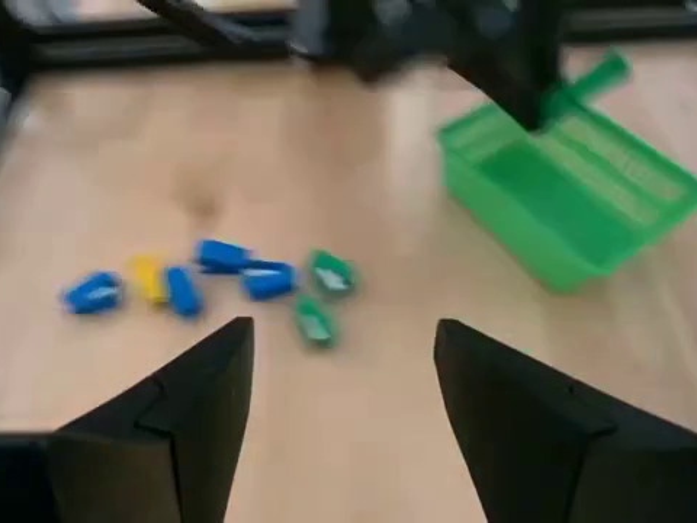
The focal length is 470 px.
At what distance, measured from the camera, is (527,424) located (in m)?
0.073

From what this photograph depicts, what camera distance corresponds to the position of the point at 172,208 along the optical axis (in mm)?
394

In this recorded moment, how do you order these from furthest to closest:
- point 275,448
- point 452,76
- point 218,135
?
point 452,76 > point 218,135 > point 275,448

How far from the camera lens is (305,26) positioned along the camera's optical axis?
47.9cm

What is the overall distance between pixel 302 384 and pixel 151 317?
12.5 cm

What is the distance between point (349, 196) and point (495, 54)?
15.6cm

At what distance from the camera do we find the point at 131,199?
1.310ft

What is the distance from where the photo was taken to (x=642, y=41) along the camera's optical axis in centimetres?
50.1

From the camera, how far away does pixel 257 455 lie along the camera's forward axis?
0.947 ft

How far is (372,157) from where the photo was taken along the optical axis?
42.2cm

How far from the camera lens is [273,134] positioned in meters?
0.439

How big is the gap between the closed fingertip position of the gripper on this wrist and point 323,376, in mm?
215

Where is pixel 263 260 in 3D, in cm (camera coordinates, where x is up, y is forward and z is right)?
(0.1, 36.5, -6.7)

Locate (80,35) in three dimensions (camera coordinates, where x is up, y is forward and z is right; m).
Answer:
(0.257, 0.509, -0.305)

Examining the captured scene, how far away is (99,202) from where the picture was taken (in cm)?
39.8

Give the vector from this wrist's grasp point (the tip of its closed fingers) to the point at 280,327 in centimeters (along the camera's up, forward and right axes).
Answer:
(-2.8, 22.5, -4.9)

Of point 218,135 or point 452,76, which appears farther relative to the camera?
point 452,76

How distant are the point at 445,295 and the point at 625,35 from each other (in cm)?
36.0

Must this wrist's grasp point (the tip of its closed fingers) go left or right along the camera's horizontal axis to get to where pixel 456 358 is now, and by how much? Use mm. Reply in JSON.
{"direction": "right", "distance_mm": 20}

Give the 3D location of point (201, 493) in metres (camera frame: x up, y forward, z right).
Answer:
(-0.035, 0.069, -0.022)

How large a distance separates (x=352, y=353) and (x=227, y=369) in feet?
0.820

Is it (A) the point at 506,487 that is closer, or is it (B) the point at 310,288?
(A) the point at 506,487

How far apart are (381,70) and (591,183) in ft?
0.671

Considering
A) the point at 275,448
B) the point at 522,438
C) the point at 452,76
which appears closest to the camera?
the point at 522,438

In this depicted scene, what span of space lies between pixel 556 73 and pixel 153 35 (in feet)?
1.387

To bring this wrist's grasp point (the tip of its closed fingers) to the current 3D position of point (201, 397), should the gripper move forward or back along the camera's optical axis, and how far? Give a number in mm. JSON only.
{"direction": "back", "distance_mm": 43}

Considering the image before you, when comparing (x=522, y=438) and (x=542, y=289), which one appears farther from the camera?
(x=542, y=289)
